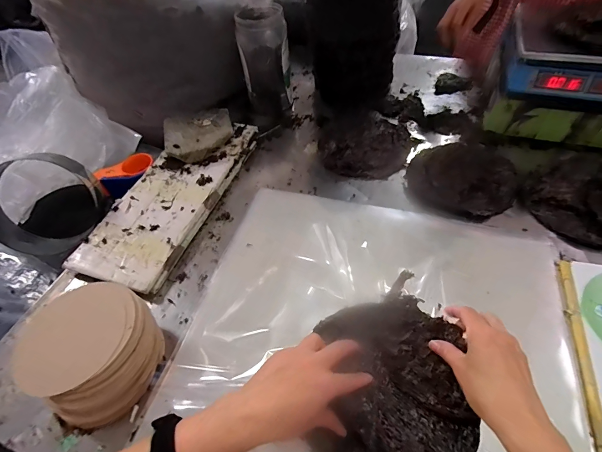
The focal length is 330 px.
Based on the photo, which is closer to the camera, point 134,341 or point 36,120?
point 134,341

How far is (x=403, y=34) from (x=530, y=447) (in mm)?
1312

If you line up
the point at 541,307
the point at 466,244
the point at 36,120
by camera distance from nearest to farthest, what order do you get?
1. the point at 541,307
2. the point at 466,244
3. the point at 36,120

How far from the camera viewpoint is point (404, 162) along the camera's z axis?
27.37 inches

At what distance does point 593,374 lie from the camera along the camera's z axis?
411mm

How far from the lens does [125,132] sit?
0.93 metres

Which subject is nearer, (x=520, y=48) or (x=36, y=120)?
(x=520, y=48)

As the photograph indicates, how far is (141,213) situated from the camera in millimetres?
644

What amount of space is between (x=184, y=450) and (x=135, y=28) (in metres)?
0.84

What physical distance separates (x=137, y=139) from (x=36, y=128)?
250 mm

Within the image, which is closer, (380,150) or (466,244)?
(466,244)

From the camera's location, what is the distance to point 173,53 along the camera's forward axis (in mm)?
807

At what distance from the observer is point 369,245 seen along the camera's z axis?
58.9 centimetres

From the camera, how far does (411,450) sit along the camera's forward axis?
0.33m

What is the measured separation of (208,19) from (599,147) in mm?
898

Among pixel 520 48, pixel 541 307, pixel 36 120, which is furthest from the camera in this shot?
pixel 36 120

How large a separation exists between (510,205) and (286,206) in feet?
1.39

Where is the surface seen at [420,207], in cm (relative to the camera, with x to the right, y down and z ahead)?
(22.9, -3.5, 63.0)

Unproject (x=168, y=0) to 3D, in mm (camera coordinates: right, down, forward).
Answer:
(-288, -488, 713)

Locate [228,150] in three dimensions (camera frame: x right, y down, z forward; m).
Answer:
(-0.164, -0.172, 0.749)

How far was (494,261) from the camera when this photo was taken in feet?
1.80

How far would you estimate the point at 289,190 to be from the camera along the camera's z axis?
68.8cm

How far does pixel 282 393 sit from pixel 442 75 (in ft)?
3.06
